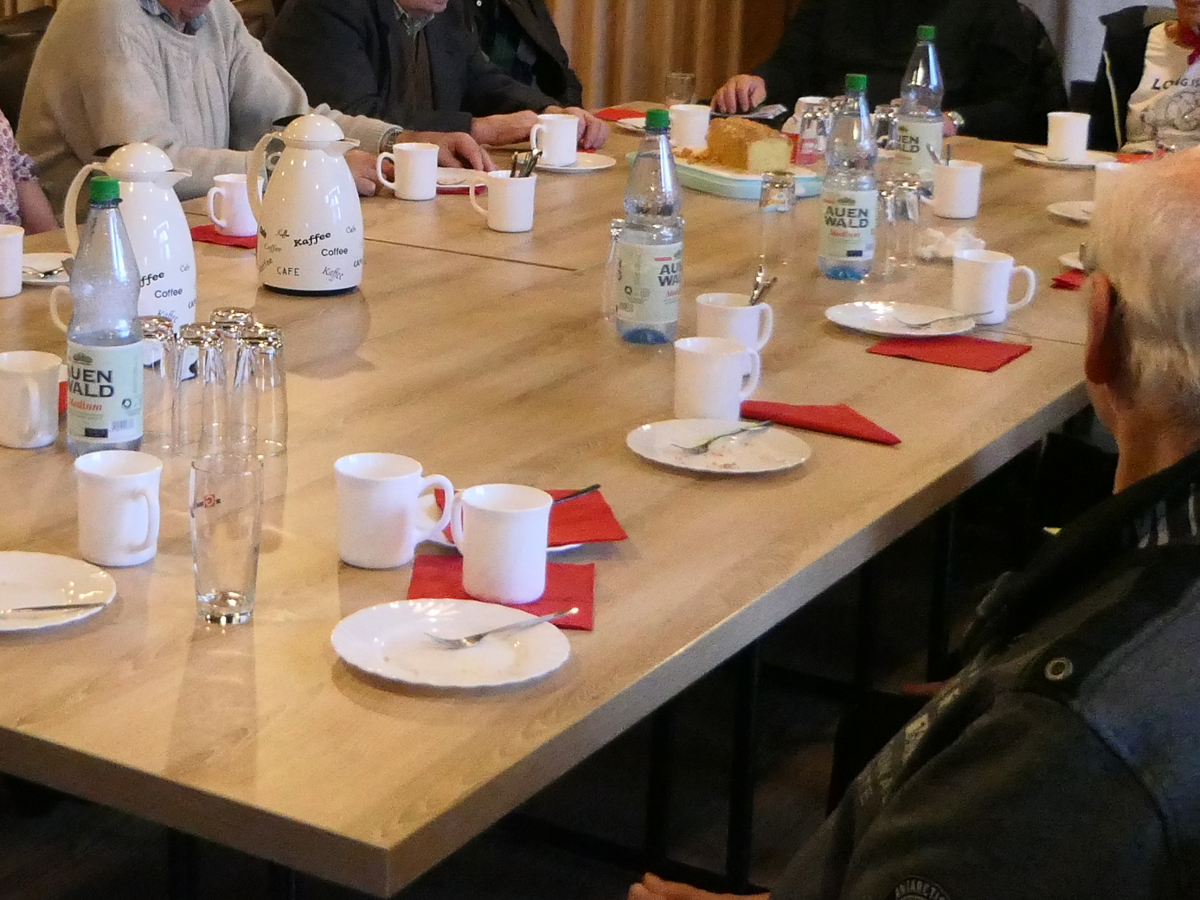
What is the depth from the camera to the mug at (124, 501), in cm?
202.1
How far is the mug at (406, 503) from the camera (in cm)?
205.7
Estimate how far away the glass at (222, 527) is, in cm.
194.0
